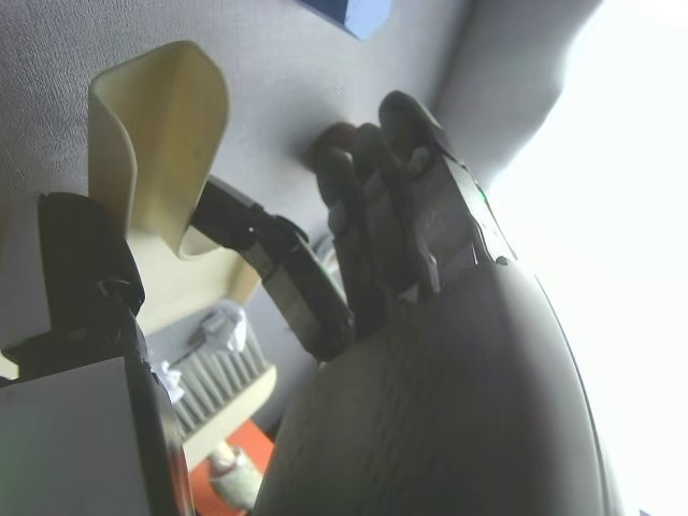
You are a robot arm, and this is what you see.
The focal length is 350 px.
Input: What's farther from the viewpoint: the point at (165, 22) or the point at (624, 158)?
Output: the point at (624, 158)
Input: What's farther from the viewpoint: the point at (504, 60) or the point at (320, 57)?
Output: the point at (504, 60)
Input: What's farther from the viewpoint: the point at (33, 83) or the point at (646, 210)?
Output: the point at (646, 210)
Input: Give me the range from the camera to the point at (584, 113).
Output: about 31.4 cm
